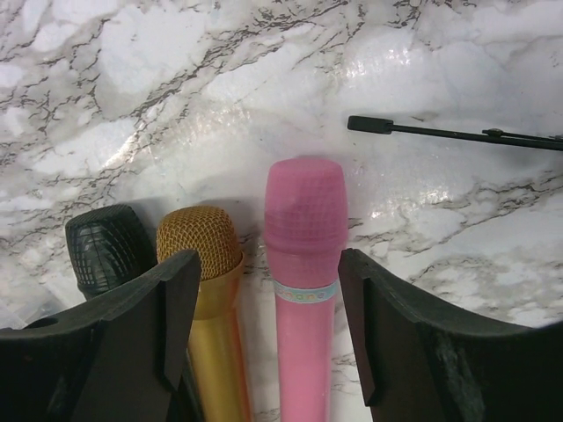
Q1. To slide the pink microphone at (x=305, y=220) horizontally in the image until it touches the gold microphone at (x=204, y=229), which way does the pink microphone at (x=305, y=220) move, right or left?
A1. left

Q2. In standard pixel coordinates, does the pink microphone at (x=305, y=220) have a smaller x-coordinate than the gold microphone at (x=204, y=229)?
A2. no

